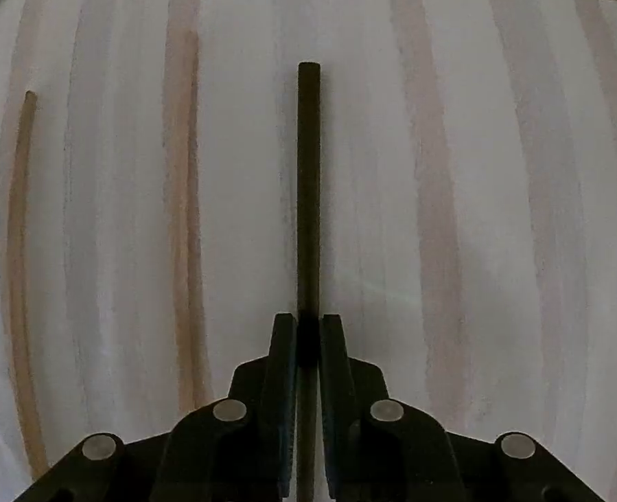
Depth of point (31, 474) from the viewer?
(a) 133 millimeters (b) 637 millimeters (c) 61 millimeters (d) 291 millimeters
a
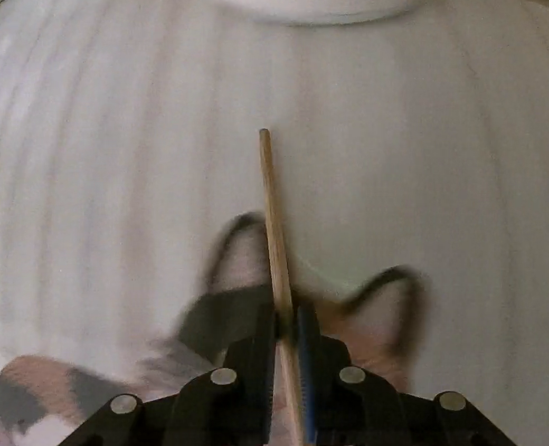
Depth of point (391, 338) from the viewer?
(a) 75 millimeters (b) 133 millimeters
b
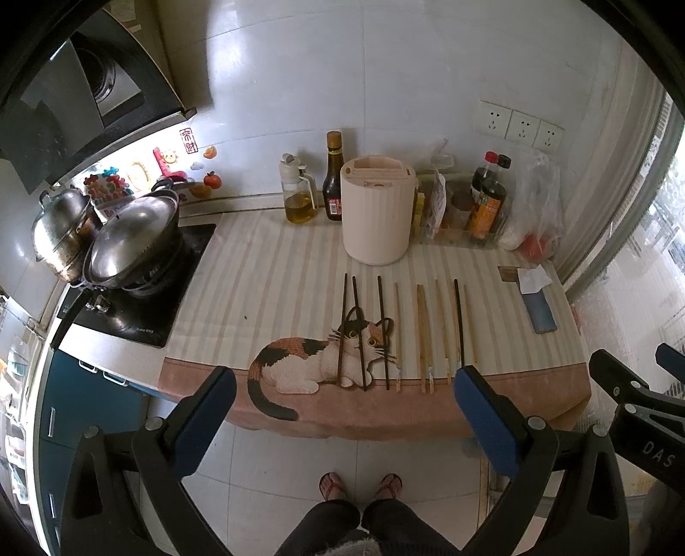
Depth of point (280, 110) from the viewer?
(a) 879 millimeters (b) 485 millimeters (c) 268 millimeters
b
